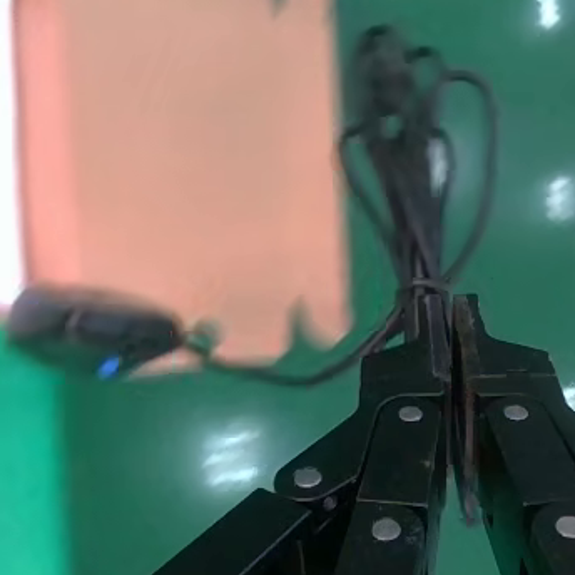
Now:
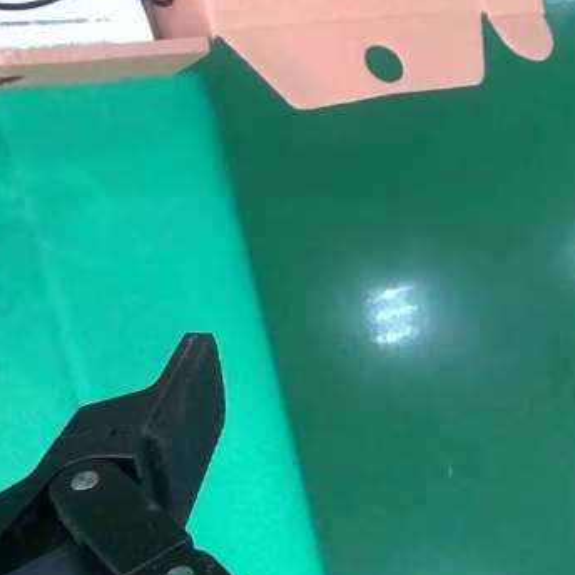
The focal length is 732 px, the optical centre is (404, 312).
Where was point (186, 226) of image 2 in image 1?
[8, 453]
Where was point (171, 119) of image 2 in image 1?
[14, 363]
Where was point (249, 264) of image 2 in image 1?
[58, 489]
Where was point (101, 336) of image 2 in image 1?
out of view
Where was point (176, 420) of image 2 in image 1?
on the gripper
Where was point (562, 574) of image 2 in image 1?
out of view
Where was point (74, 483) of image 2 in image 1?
on the gripper
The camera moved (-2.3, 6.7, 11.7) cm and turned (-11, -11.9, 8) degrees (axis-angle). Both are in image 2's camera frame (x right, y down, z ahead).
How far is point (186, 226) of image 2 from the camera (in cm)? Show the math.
Same point in image 1: (8, 453)
Lens distortion: small
With the camera's turn undone = (8, 453) rotated by (11, 11.9, -8) degrees = (205, 343)
Disparity in y = 343 − 226 = 117 px
Pixels from centre = 343 − 312 = 31 px
Depth = (focal length × move down − pixels from centre × move ahead) / disparity = (732 × 6.7 − 31 × 11.7) / 117 = (4904.4 − 362.7) / 117 = 4541.7 / 117 = 38.8 cm
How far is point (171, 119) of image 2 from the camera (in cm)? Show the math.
Same point in image 1: (14, 363)
Lens distortion: small
With the camera's turn undone = (14, 363) rotated by (11, 11.9, -8) degrees = (193, 263)
Disparity in y = 263 − 119 = 144 px
Pixels from centre = 263 − 312 = -49 px
Depth = (focal length × move down − pixels from centre × move ahead) / disparity = (732 × 6.7 − (-49) × 11.7) / 144 = (4904.4 − (-573.3)) / 144 = 5477.7 / 144 = 38.0 cm
